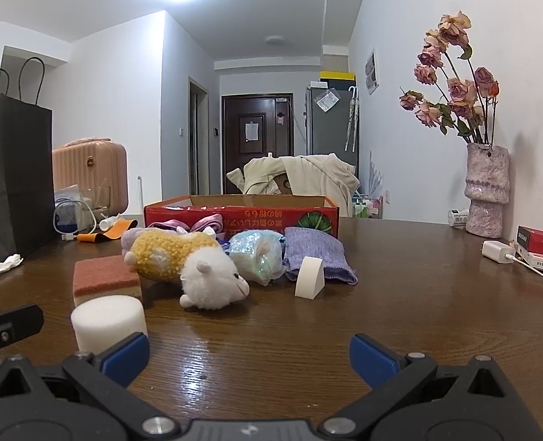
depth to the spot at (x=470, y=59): 747 mm
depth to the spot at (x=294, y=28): 3350 mm
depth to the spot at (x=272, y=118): 4896 mm
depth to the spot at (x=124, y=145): 2925 mm
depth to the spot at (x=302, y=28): 3335 mm
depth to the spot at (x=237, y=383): 177 mm
